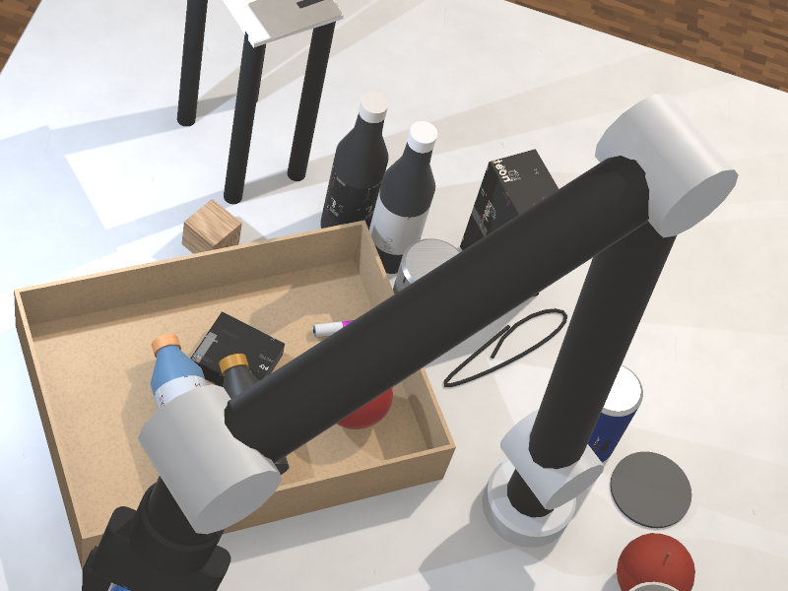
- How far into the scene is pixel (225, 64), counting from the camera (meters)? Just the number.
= 2.12
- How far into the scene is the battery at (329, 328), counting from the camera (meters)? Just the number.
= 1.92
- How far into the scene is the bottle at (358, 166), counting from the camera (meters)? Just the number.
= 1.88
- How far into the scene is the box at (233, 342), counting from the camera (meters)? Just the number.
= 1.87
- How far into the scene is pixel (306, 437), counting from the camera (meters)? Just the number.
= 1.25
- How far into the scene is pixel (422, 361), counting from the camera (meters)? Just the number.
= 1.25
